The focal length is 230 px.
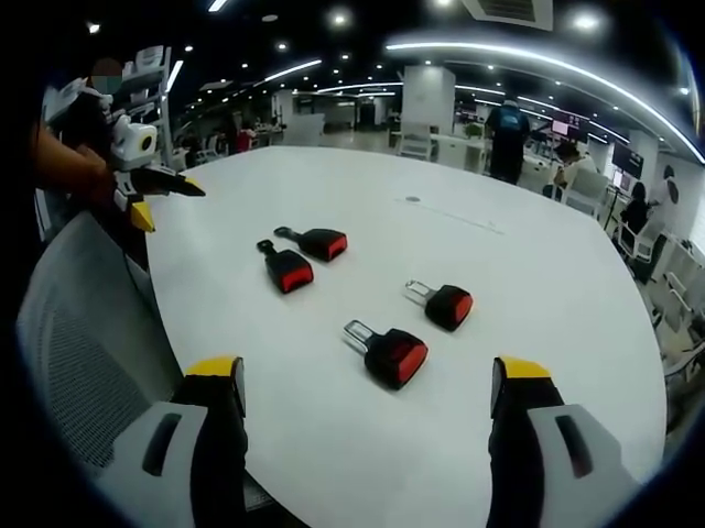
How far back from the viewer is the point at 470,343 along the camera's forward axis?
0.761ft

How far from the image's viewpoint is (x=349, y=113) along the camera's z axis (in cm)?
545.9

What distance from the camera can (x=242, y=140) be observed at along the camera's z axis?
4029 mm

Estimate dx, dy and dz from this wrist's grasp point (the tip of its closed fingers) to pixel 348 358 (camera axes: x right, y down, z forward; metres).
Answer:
(-0.016, 0.039, 0.098)

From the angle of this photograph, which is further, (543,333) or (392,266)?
(392,266)

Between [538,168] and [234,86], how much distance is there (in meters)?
7.064

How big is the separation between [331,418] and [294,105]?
6.920 metres

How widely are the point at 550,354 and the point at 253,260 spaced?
465mm

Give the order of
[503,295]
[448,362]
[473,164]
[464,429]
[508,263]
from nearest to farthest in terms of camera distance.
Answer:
1. [464,429]
2. [448,362]
3. [503,295]
4. [508,263]
5. [473,164]

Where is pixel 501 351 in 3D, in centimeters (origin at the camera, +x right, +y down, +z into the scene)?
(16.3, 10.7, 21.8)

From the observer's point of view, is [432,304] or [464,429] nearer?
[464,429]

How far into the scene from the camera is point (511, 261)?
369 millimetres

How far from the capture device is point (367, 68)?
460.7cm

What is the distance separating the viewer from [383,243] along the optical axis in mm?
411

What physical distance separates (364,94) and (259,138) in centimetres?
292.5

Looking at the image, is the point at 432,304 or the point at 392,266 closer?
the point at 432,304

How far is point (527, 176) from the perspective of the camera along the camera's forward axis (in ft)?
8.517

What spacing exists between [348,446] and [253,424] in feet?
0.283

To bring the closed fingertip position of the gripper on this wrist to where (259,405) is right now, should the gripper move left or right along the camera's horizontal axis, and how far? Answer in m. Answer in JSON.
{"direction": "left", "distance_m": 0.098}

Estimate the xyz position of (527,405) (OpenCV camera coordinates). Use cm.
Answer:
(5.0, 4.4, 4.6)

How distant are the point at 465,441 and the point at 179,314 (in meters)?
0.377

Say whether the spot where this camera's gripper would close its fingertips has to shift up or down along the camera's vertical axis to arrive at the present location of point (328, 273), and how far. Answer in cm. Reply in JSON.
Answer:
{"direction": "up", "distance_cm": 4.1}

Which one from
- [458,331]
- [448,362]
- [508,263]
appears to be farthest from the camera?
[508,263]

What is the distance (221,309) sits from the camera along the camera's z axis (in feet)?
0.884

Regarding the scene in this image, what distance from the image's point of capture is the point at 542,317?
252 millimetres

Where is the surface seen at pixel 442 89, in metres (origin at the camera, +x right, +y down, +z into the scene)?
(1.883, -3.898, 4.057)

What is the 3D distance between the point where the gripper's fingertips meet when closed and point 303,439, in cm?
10.7
